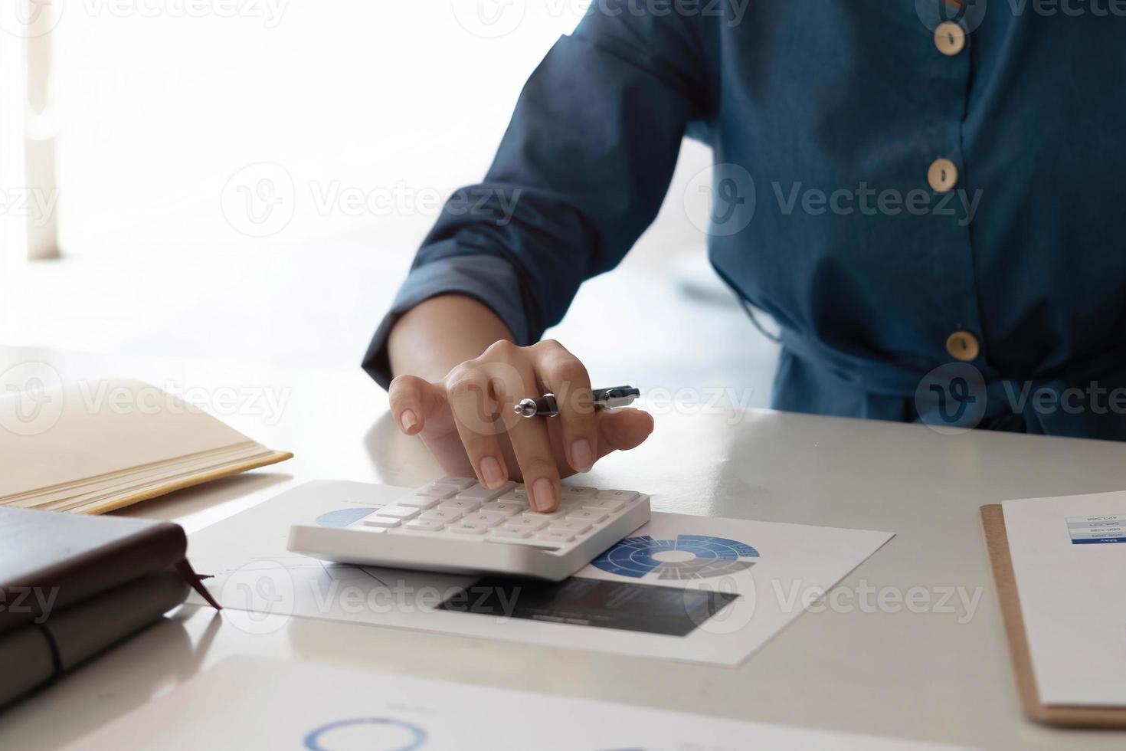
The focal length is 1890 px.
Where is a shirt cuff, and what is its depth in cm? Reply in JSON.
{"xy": [452, 281], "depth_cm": 101.1}
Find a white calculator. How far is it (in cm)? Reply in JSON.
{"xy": [479, 532], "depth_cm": 71.8}
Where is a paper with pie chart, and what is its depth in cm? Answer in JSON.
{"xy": [586, 609], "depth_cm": 68.2}
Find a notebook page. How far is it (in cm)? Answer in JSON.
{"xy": [27, 440], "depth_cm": 82.7}
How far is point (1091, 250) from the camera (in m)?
1.046
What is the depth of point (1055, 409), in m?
1.072
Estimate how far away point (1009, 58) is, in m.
1.038
